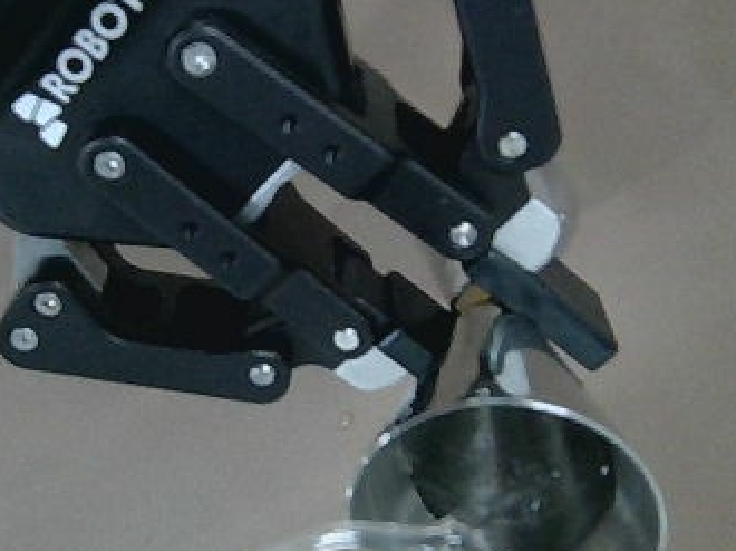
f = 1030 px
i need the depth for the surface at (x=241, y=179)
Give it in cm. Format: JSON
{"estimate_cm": 18.0}
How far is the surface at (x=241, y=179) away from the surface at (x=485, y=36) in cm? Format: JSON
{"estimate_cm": 4.8}
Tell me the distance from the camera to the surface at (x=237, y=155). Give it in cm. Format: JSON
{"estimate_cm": 17.7}
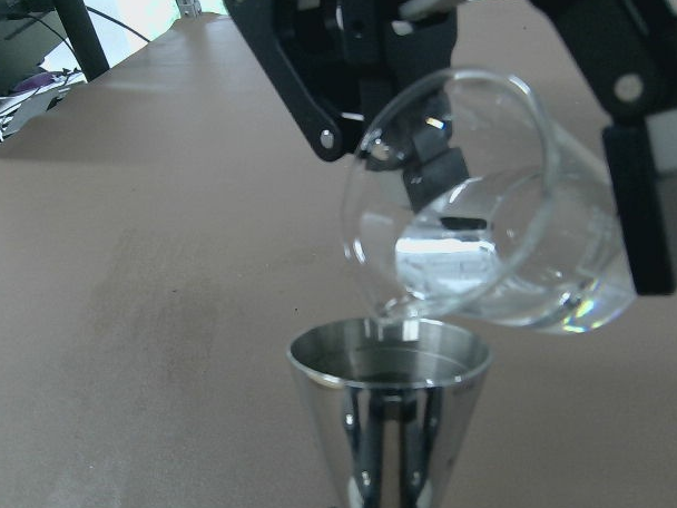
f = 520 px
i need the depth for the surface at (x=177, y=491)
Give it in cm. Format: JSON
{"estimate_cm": 25.4}
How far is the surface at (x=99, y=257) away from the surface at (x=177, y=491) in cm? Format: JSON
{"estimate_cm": 22.9}
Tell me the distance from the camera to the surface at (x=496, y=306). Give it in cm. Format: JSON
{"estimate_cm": 13.9}
